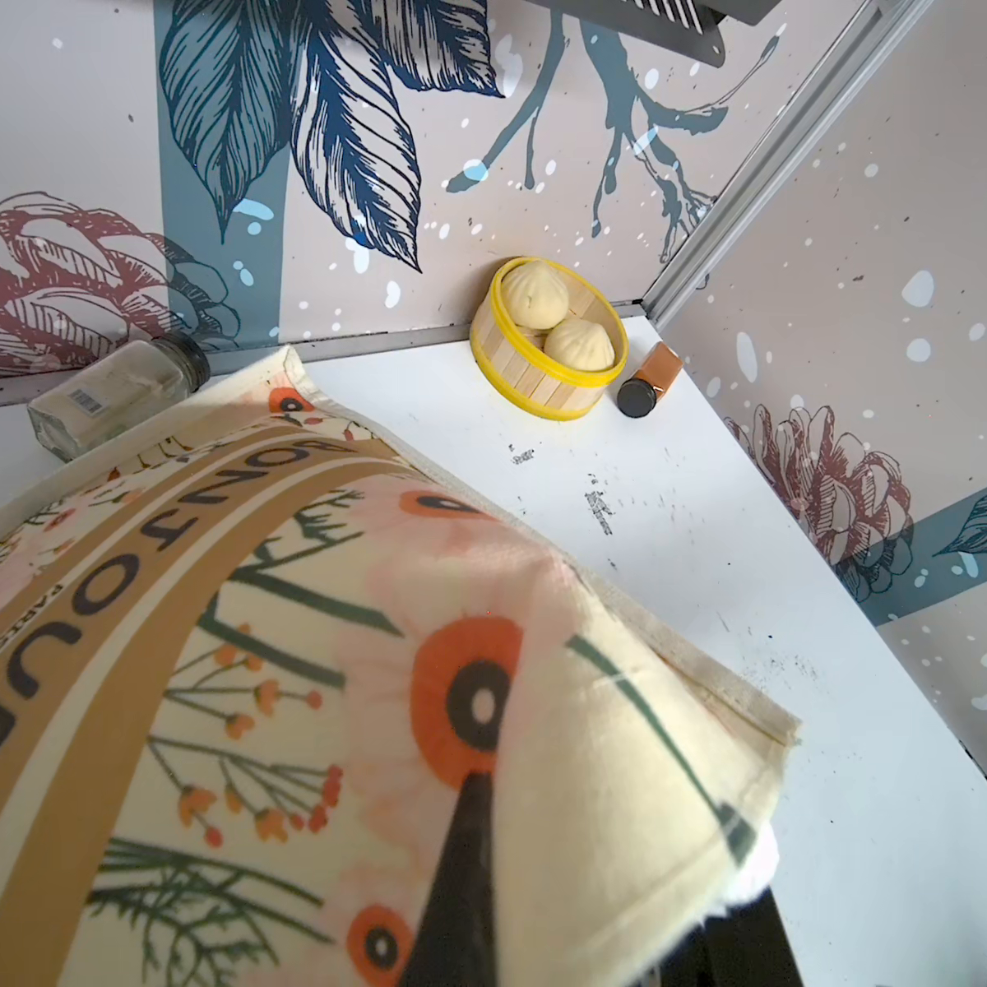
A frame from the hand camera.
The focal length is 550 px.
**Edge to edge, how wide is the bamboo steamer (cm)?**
15.0 cm

